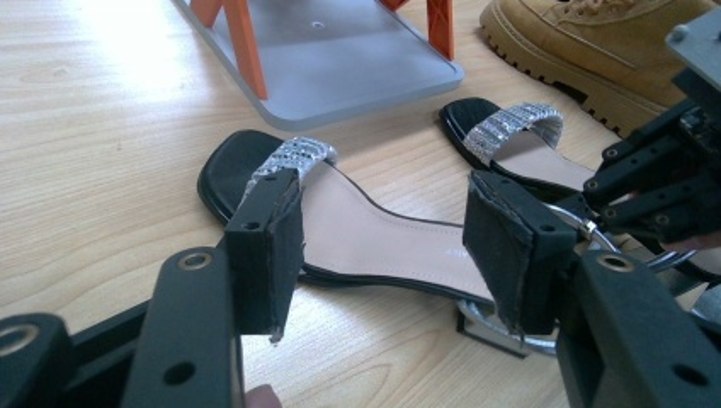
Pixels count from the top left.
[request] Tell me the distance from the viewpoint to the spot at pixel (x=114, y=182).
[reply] about 22.9cm
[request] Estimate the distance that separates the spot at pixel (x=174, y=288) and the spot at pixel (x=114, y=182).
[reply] about 20.4cm
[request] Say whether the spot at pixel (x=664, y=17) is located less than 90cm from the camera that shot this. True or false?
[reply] true
